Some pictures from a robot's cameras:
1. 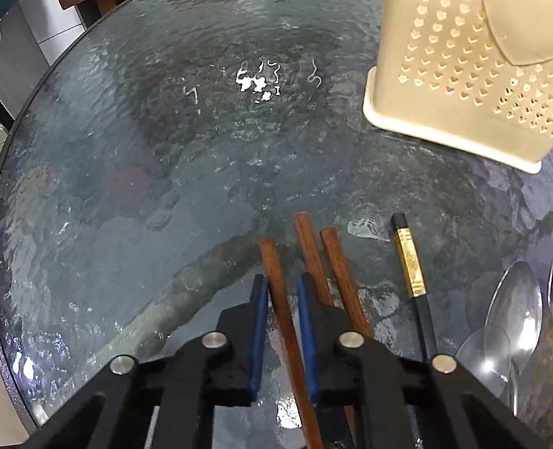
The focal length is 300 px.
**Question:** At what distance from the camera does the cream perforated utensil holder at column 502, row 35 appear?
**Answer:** 8.5 centimeters

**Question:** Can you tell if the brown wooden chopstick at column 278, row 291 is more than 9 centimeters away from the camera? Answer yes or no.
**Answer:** yes

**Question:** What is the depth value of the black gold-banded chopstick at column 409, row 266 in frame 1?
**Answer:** 12.8 centimeters

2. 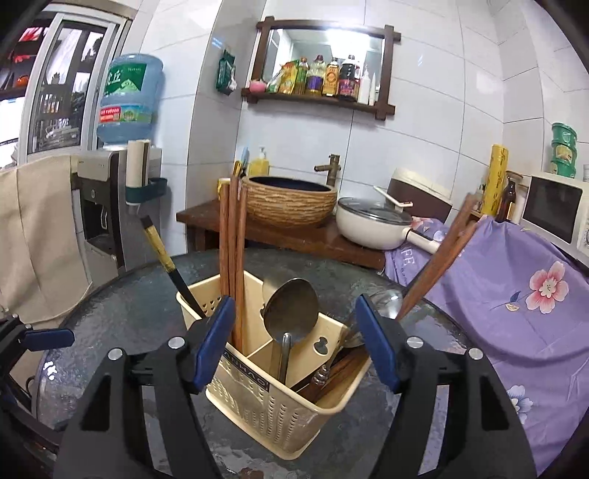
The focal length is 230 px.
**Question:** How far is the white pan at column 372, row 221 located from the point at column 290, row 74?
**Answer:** 82.0 centimeters

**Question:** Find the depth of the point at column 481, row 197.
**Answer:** 86.7 centimeters

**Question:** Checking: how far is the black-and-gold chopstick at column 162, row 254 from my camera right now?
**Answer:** 13.1 centimeters

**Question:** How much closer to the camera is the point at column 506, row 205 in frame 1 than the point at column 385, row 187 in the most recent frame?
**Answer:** 92.1 centimeters

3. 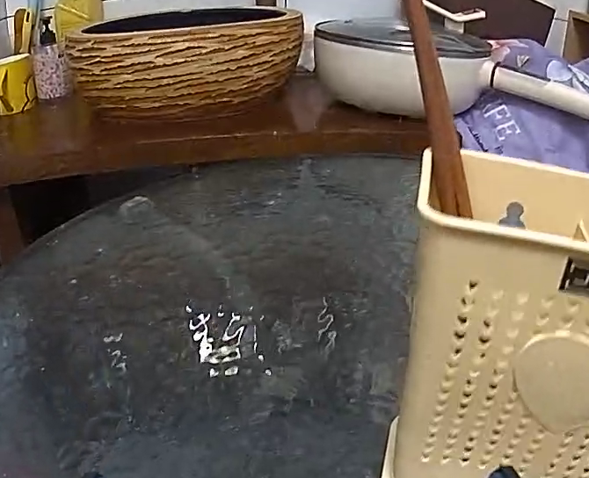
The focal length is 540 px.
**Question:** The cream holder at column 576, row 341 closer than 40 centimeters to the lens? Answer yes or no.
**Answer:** yes

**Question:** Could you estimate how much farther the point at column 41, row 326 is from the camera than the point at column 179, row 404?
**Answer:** 6.5 centimeters

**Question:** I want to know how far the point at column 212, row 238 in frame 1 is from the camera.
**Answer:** 14.8 centimeters

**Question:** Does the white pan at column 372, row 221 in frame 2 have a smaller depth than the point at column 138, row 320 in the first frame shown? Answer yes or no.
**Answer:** no

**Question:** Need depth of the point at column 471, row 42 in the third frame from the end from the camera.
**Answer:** 9.7 centimeters

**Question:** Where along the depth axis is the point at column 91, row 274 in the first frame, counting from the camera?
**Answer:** 14.3 centimeters

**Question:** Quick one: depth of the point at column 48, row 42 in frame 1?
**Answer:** 55.5 centimeters

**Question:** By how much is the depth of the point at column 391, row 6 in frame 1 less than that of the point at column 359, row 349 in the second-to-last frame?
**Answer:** 3.4 centimeters

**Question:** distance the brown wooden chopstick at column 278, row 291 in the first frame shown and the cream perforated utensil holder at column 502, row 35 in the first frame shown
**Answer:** 15.3 centimeters

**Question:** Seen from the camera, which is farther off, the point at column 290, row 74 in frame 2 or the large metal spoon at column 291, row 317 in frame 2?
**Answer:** the point at column 290, row 74 in frame 2

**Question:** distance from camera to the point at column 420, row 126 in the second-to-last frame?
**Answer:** 91.8 centimeters

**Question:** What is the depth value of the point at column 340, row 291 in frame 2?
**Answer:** 48.9 centimeters

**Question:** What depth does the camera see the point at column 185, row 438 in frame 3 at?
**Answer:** 27.8 centimeters

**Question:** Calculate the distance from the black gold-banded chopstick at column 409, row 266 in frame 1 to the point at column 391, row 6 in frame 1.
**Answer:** 11.9 centimeters

